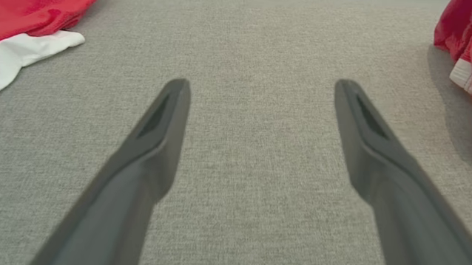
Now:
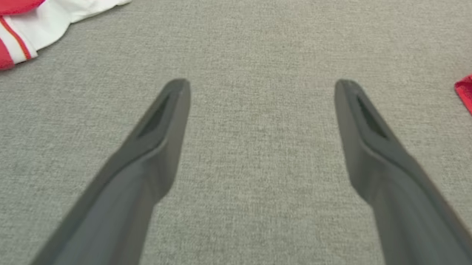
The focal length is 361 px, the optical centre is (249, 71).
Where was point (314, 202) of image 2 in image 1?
[261, 236]
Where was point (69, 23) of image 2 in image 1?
[21, 68]
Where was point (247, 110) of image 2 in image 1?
[197, 147]
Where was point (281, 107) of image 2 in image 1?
[231, 142]
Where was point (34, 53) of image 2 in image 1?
out of view
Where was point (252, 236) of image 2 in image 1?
out of view
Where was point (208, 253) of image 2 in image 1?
out of view
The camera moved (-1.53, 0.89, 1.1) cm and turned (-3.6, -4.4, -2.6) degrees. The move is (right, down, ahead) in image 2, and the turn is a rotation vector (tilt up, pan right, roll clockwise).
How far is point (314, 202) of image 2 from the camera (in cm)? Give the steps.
Same point in image 1: (261, 236)
Lens distortion: small
With the camera's turn undone = (261, 236) rotated by (3.6, 4.4, 2.6) degrees = (281, 211)
Shift in x = 281 - 314 = -33 px
Pixels from centre = 281 - 249 = 32 px
Depth = (focal length * move right - pixels from centre * move ahead) / shift = (361 * (-1.53) - 32 * 1.1) / (-33) = (-552.33 - 35.2) / (-33) = -587.53 / (-33) = 17.8 cm
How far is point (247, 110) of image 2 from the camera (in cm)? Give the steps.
Same point in image 1: (197, 147)
Lens distortion: small
With the camera's turn undone = (197, 147) rotated by (3.6, 4.4, 2.6) degrees = (223, 121)
Shift in x = 223 - 247 = -24 px
Pixels from centre = 223 - 249 = -26 px
Depth = (focal length * move right - pixels from centre * move ahead) / shift = (361 * (-1.53) - (-26) * 1.1) / (-24) = (-552.33 - (-28.6)) / (-24) = -523.73 / (-24) = 21.8 cm
